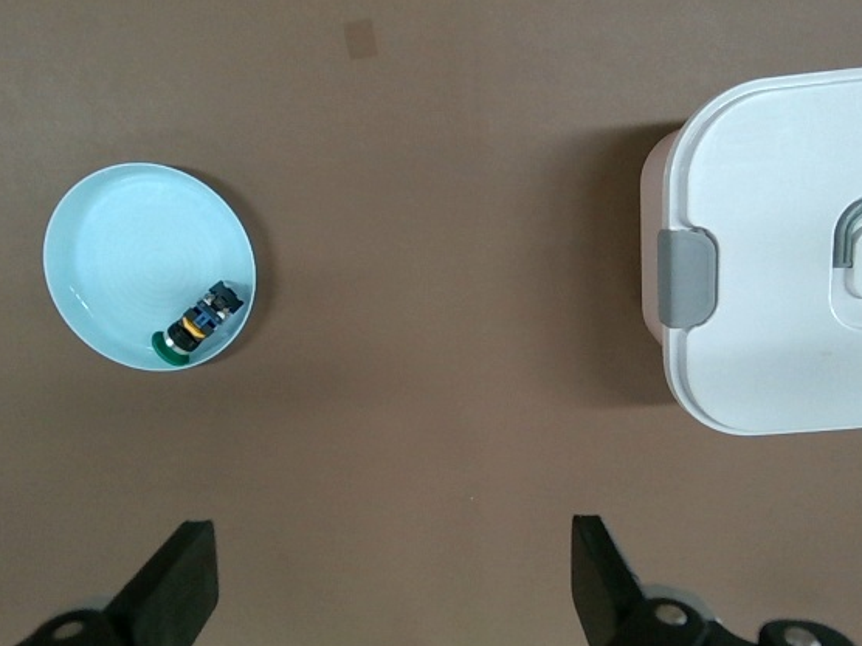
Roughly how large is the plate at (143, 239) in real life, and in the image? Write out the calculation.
Real size ≈ 18.7 cm
Opposite edges: (71, 188), (226, 344)
Size in the image = √((226 - 71)² + (344 - 188)²) = 220 px
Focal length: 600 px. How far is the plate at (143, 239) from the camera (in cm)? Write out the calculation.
Distance from the camera = focal length × real size / size in the image = 600 × 18.7 / 220 = 51.0 cm
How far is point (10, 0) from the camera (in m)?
0.492
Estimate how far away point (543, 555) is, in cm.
60.8
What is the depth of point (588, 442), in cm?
57.9
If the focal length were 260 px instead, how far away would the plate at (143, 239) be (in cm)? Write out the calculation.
Distance from the camera = focal length × real size / size in the image = 260 × 18.7 / 220 = 22.1 cm
